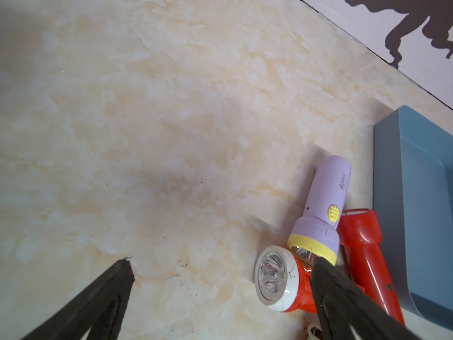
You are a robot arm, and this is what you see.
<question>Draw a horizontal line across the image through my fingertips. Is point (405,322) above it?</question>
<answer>No.</answer>
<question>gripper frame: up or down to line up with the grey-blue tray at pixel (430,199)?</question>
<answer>Shift down.</answer>
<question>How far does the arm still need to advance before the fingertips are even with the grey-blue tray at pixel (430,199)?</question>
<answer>18.0 centimetres.</answer>
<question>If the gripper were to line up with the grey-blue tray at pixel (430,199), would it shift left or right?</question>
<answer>From what I can see, right.</answer>
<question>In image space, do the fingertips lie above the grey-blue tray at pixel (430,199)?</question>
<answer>No.</answer>
